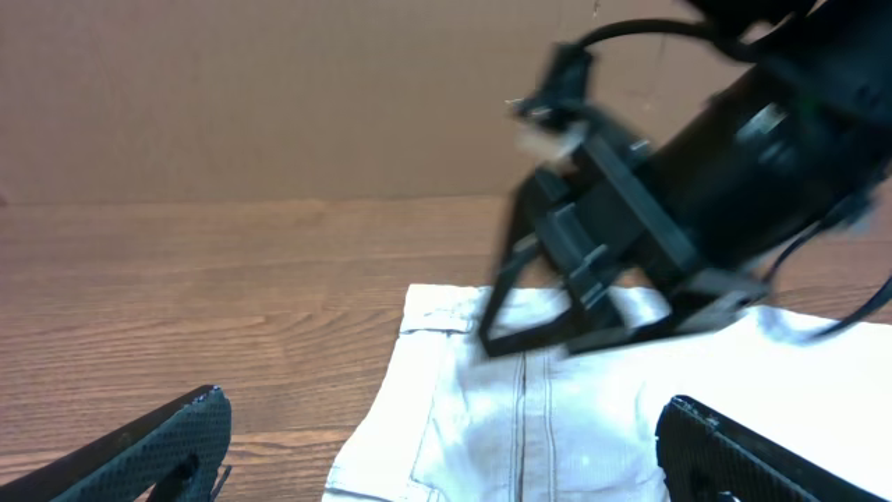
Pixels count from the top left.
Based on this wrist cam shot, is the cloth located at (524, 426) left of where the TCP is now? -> No.
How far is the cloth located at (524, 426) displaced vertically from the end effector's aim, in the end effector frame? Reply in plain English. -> Offset is 16.0 cm down.
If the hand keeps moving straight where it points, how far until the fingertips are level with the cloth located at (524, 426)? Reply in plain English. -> The cloth located at (524, 426) is 14.5 cm ahead.
